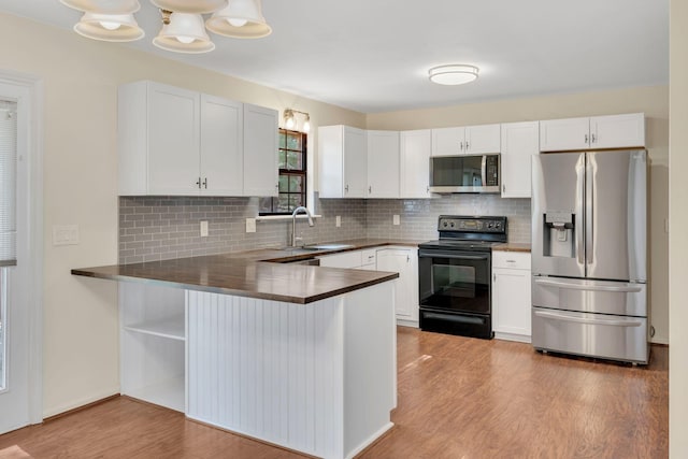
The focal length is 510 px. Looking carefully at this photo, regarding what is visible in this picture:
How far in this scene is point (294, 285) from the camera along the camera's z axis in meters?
2.48

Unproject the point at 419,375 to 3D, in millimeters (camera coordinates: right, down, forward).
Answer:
(560, 1081, 3805)

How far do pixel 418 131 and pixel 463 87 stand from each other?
0.82m

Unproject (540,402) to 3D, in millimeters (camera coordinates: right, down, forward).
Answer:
(1257, 1109, 3297)

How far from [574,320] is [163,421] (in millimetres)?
3231

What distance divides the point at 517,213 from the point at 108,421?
13.4 feet

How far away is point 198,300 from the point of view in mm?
3016

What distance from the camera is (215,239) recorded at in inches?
162

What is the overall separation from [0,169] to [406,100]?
3.68m

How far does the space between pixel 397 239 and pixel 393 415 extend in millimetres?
3066

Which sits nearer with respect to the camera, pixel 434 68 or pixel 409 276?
pixel 434 68

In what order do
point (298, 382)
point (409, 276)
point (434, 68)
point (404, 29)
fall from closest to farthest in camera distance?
point (298, 382), point (404, 29), point (434, 68), point (409, 276)

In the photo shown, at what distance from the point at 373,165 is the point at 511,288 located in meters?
1.95

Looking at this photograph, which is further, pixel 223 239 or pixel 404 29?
pixel 223 239

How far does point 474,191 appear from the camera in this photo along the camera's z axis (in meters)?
5.11

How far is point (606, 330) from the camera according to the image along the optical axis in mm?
4133

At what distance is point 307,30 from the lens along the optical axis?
3.16 m

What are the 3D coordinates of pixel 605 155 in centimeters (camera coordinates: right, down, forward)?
(208, -59, 409)

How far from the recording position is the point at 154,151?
325cm

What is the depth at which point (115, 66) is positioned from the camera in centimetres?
336

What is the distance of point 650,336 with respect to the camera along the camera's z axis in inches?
179

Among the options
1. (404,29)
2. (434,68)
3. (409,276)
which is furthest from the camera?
(409,276)

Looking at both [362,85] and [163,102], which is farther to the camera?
[362,85]
